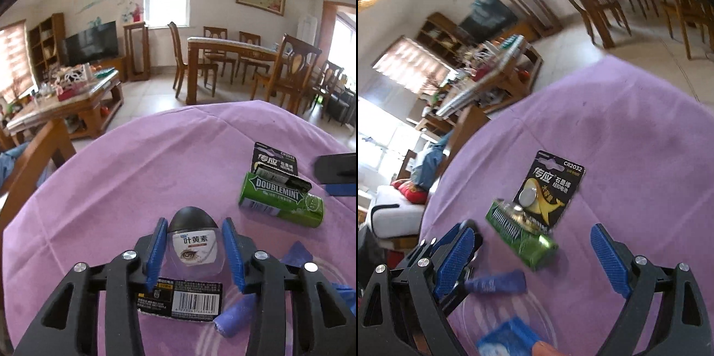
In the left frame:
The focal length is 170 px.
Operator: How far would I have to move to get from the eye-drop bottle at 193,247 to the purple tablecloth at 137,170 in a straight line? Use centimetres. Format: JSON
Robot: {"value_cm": 10.5}
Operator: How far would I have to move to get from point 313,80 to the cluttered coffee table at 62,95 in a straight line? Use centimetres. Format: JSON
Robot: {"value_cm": 335.8}
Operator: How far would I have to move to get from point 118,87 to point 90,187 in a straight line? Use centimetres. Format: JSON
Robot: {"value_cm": 199.0}
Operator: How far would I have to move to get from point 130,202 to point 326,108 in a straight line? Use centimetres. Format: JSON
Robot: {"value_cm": 320.4}
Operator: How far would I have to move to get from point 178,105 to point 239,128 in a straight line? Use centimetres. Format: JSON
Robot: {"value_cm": 171.4}
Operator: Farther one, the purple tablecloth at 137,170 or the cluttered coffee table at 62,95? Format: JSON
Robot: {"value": "cluttered coffee table"}
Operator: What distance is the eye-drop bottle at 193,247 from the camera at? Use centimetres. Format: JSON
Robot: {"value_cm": 10.5}
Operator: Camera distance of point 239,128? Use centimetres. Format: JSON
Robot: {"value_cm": 22.4}
